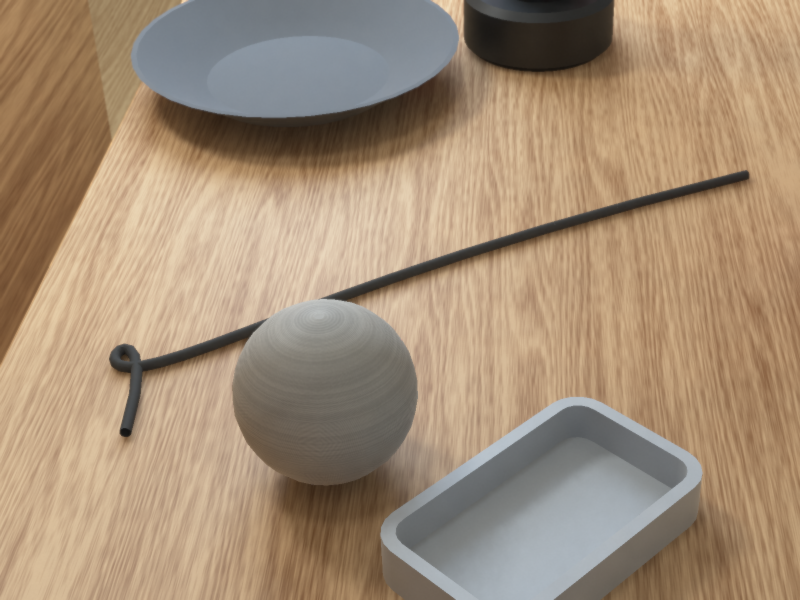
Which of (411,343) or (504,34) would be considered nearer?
(411,343)

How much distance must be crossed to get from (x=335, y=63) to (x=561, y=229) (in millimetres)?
207

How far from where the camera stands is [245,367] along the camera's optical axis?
497 millimetres

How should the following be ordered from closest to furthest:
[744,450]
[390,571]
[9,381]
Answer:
[390,571]
[744,450]
[9,381]

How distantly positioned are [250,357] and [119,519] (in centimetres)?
7.8

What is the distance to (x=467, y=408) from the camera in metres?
0.556

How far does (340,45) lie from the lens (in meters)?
0.821

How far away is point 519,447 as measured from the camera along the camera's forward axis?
1.688 feet

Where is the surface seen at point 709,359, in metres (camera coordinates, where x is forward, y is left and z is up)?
(0.576, -0.125, -0.024)

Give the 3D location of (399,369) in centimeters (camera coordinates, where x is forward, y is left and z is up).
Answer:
(49.7, 0.0, -2.4)

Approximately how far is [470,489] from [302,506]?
2.42 inches

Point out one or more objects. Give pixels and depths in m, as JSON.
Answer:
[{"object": "tray", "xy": [545, 511], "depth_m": 0.503}]

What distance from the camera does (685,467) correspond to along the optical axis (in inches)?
19.62

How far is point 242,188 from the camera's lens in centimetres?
70.0

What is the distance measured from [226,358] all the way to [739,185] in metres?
0.267

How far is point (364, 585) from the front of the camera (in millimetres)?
481

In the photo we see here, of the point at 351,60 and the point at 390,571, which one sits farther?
the point at 351,60

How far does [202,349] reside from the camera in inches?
23.14
